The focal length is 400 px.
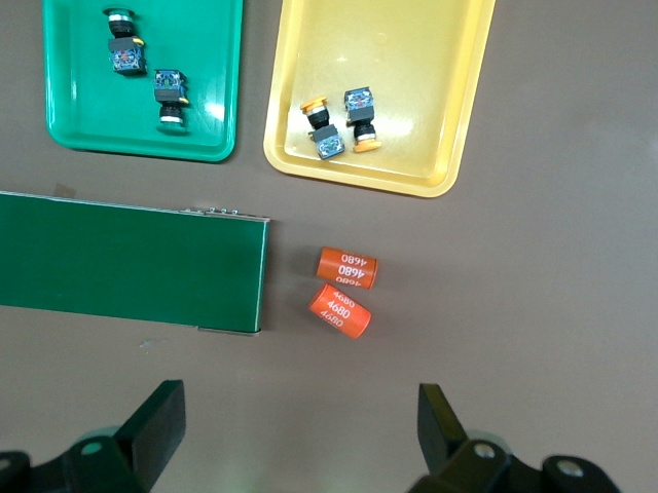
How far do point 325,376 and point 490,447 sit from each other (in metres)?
0.54

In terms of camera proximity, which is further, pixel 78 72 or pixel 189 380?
pixel 189 380

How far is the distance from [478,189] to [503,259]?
112 millimetres

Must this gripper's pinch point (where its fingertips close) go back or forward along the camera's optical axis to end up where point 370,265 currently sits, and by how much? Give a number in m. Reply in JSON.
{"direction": "forward", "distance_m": 0.388}

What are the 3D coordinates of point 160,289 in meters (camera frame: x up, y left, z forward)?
(-0.054, 0.225, 0.522)

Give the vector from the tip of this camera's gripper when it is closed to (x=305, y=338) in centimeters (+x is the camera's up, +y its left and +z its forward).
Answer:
(-7.9, 2.9, 44.7)

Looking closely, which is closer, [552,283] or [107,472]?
[107,472]

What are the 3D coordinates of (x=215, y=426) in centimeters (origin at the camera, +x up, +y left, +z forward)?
(-28.8, 18.8, 63.7)

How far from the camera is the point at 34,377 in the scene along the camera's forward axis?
622 mm

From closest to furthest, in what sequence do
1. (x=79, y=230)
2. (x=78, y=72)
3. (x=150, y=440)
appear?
1. (x=150, y=440)
2. (x=79, y=230)
3. (x=78, y=72)

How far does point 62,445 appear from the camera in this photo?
643 millimetres

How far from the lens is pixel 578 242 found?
0.58 meters

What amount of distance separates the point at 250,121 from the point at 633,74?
53.1 cm

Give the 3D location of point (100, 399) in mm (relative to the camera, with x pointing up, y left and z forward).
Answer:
(-241, 369, 629)

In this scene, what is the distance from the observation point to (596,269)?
0.59 metres

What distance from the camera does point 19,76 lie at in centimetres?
54.3

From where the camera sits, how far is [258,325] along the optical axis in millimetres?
541

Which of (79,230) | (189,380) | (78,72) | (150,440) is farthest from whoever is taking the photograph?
(189,380)

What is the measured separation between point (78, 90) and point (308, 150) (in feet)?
1.08

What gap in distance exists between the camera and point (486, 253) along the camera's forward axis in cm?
58.6

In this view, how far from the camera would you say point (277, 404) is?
63.1 centimetres

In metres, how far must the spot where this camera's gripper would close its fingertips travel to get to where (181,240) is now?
0.40

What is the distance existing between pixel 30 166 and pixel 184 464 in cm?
51.8

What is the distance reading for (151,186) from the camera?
22.41 inches

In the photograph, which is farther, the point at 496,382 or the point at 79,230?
the point at 496,382

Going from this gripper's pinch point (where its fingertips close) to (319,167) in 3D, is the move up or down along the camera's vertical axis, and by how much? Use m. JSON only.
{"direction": "up", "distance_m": 0.170}

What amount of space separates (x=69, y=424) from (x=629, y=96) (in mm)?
977
